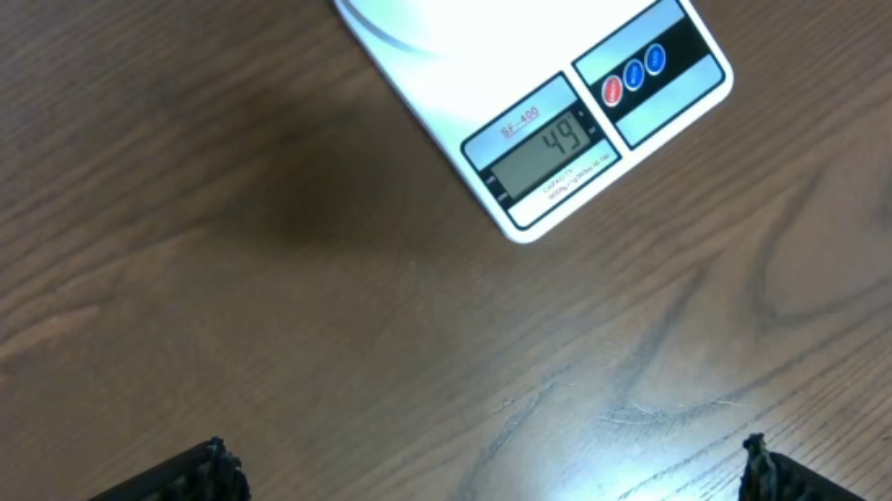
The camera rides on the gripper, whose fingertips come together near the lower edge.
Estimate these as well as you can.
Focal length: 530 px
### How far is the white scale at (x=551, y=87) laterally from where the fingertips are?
right by 2.9 centimeters

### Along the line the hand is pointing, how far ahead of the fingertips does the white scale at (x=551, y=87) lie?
around 22.0 centimeters

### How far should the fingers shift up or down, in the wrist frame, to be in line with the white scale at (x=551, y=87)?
up by 4.8 centimeters

